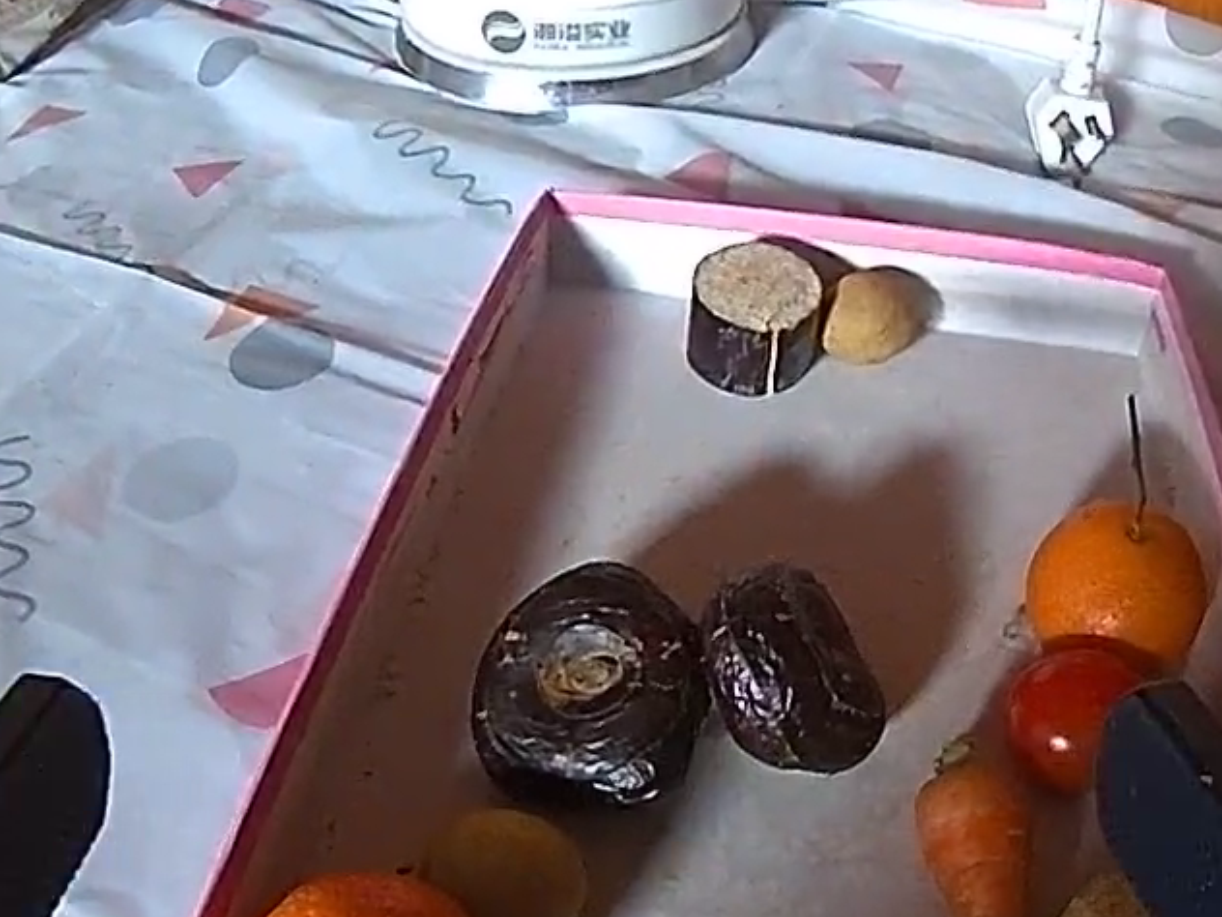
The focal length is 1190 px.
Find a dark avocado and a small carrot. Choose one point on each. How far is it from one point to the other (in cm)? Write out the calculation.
Dark avocado: at (592, 681), depth: about 21.3 cm
Small carrot: at (969, 813), depth: about 19.5 cm
Gap across the image: about 7.2 cm
Depth gap = 21.3 - 19.5 = 1.8 cm
Straight-line distance = sqrt(gap across the image^2 + depth gap^2) = sqrt(7.2^2 + 1.8^2) = 7.4 cm
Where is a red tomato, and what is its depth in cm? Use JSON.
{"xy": [1066, 691], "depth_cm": 21.1}
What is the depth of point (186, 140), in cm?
44.0
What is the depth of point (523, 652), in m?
0.219
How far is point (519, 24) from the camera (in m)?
0.439
